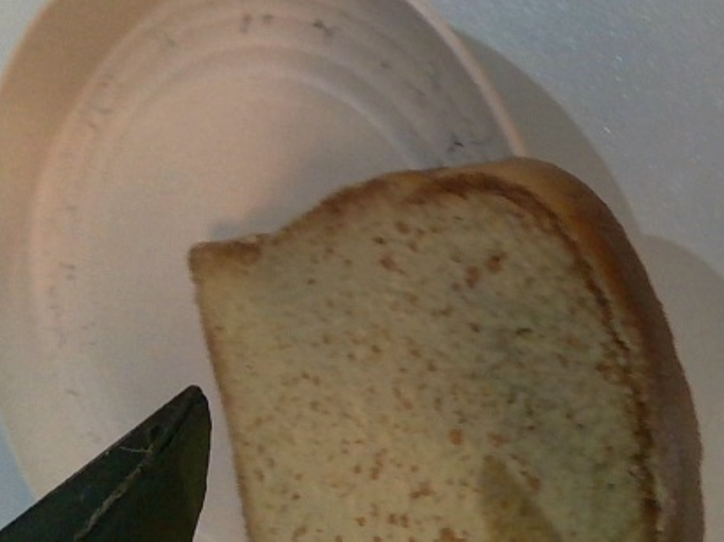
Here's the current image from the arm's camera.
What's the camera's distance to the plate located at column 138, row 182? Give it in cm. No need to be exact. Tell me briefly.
The plate located at column 138, row 182 has a depth from the camera of 24 cm.
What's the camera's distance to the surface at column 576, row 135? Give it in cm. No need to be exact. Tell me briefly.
The surface at column 576, row 135 has a depth from the camera of 17 cm.
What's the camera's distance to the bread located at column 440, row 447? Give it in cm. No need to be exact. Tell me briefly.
The bread located at column 440, row 447 has a depth from the camera of 15 cm.
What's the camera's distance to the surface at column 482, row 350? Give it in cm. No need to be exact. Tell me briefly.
The surface at column 482, row 350 has a depth from the camera of 13 cm.
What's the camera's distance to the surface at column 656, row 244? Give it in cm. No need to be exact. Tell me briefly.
The surface at column 656, row 244 has a depth from the camera of 16 cm.
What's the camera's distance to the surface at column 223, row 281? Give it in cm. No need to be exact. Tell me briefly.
The surface at column 223, row 281 has a depth from the camera of 20 cm.
